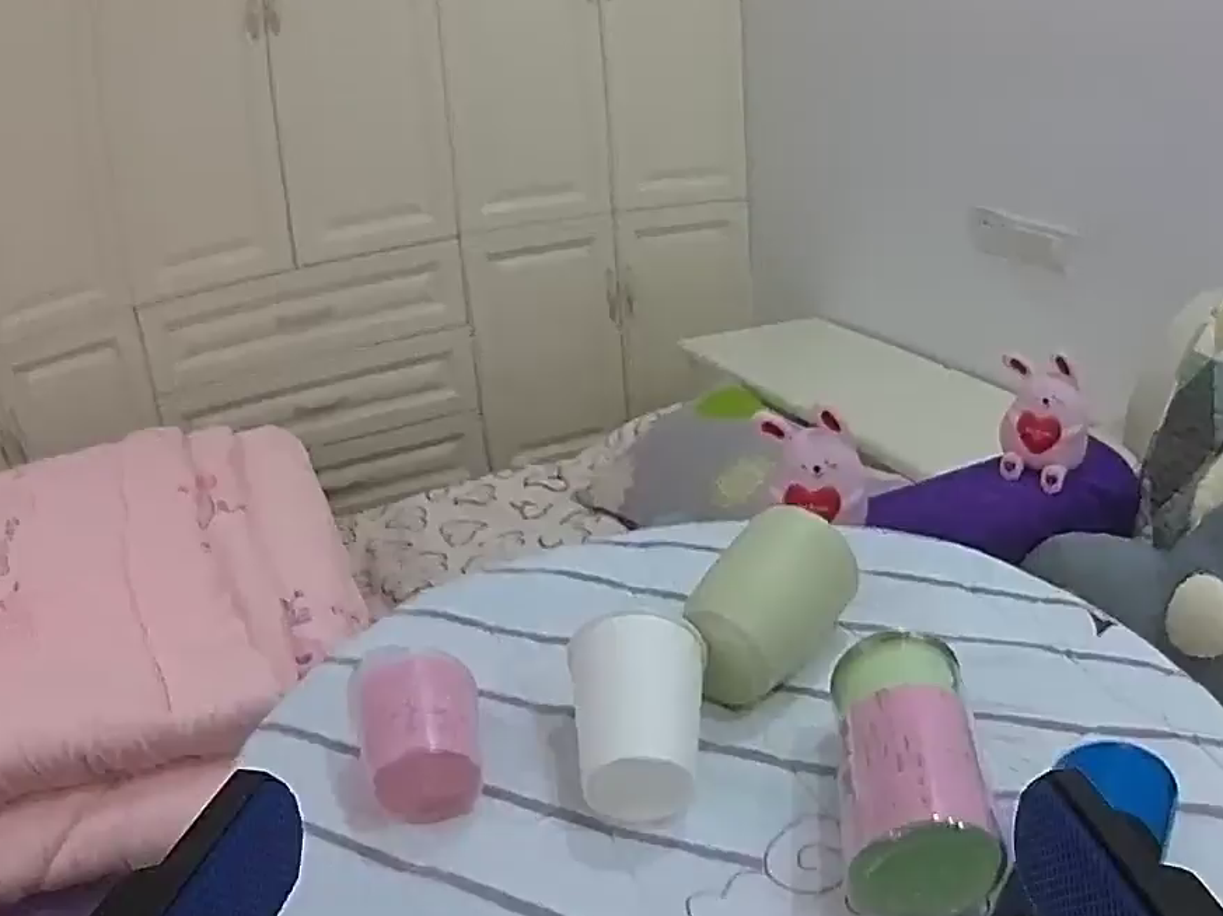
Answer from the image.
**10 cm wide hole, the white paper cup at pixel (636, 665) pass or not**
Yes

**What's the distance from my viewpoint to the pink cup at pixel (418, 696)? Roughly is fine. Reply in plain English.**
The camera sees the pink cup at pixel (418, 696) at a depth of 40 cm.

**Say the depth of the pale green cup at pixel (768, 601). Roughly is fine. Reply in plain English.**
The pale green cup at pixel (768, 601) has a depth from the camera of 46 cm.

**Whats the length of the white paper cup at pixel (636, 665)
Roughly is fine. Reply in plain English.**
The longest measurement of the white paper cup at pixel (636, 665) is around 10 cm.

